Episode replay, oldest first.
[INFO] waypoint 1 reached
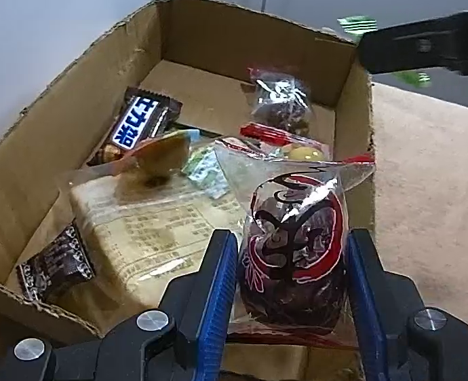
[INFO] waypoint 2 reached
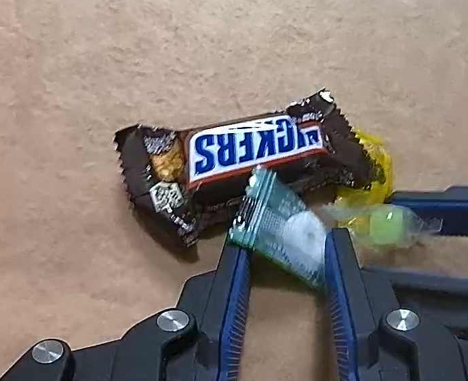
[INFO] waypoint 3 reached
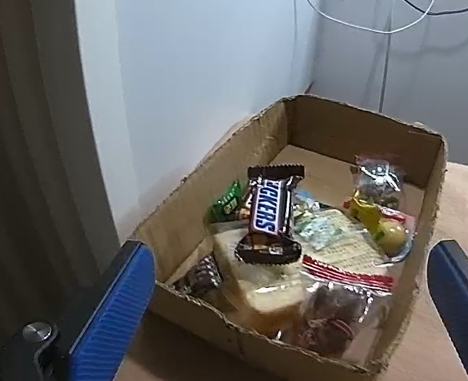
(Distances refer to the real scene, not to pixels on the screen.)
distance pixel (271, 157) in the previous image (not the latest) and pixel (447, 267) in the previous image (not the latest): 3.4 inches.
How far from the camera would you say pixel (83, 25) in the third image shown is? 8.2 inches.
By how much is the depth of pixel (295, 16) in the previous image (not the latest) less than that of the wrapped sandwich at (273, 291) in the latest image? 2.3 inches.
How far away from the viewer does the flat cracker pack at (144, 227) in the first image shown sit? 7.3 inches.
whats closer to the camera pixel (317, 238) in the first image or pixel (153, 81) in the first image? Pixel (317, 238) in the first image.
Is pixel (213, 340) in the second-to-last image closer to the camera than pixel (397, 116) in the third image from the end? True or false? True.
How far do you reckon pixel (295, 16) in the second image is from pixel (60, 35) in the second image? 4.5 inches.
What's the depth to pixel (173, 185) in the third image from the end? 8.1 inches.
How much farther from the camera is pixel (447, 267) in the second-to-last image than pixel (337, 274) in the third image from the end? 1.7 inches.
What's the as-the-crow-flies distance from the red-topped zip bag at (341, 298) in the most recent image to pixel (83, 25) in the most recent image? 8.1 inches.
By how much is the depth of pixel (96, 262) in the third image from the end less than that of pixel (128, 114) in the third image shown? 4.8 inches.
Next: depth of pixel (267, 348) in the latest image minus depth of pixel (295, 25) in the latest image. -16.8 inches.
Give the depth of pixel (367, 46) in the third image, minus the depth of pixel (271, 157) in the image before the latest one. 25.6 inches.
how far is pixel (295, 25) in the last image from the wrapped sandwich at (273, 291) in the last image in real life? 19.9 inches.
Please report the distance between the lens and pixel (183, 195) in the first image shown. 7.9 inches.
